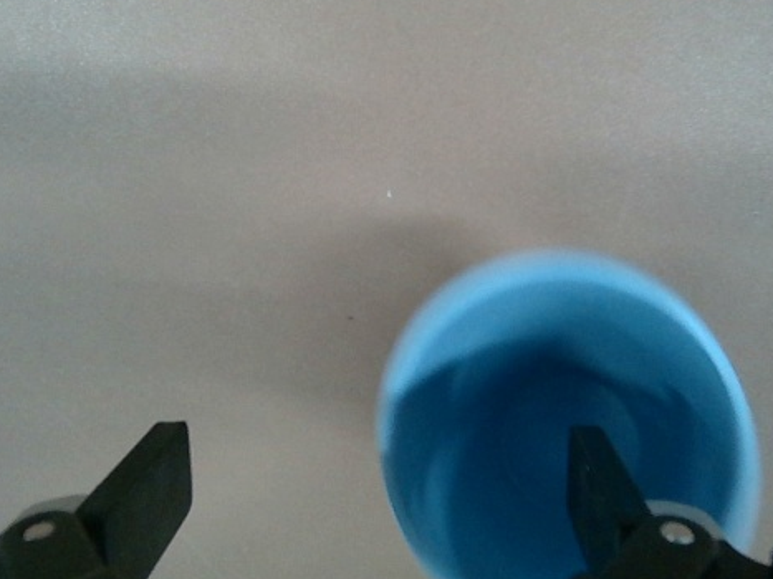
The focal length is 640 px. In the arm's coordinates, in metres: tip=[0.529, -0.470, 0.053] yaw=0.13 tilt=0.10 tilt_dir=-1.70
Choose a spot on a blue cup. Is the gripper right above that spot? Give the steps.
Blue cup: at (537, 344)
Where the gripper would land: (378, 462)
Offset right in the picture: about 0.044 m
Offset up in the picture: about 0.020 m
Picture right, in the arm's axes = (cos(yaw), sin(yaw)) = (cos(0.13), sin(0.13)) = (0.992, 0.130)
Picture up, in the arm's axes = (-sin(yaw), cos(yaw)) = (-0.130, 0.992)
Move = offset right * picture right + offset up * picture up = 0.044 * (0.992, 0.130) + 0.020 * (-0.130, 0.992) = (0.041, 0.026) m
Goal = tip + move = (0.529, -0.470) + (0.041, 0.026) = (0.570, -0.444) m
Length of the move = sqrt(0.041^2 + 0.026^2) = 0.049 m
Lined up (within 0.02 m)? 0.049 >= 0.02, so no
